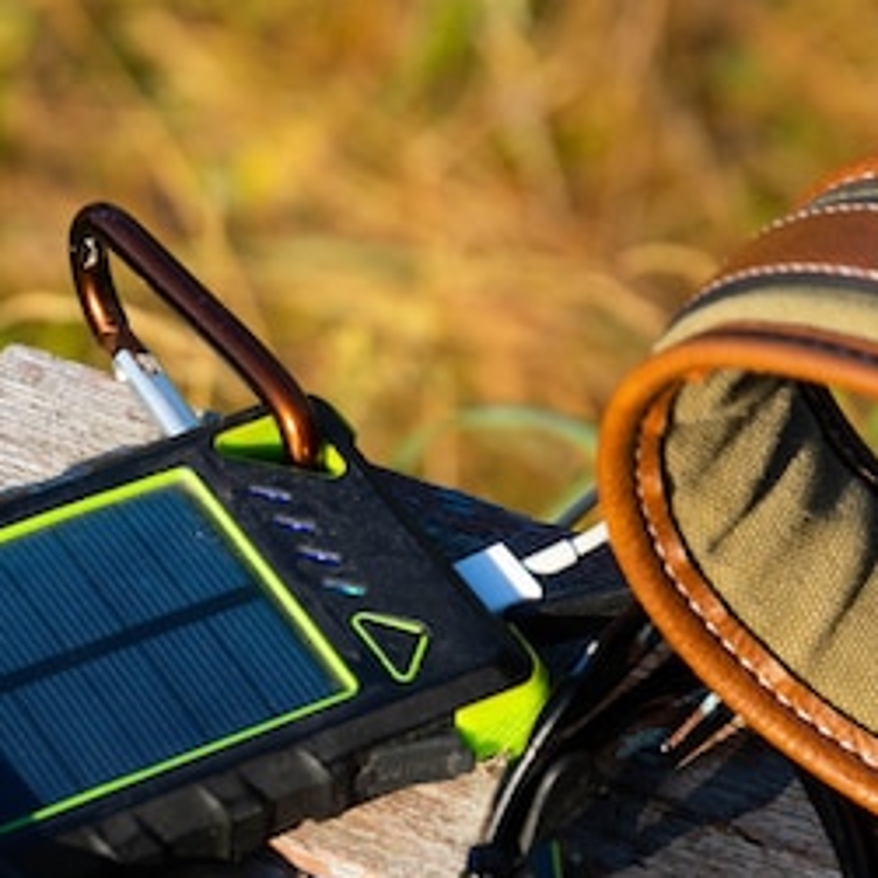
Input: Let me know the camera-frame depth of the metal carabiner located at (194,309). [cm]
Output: 58.8
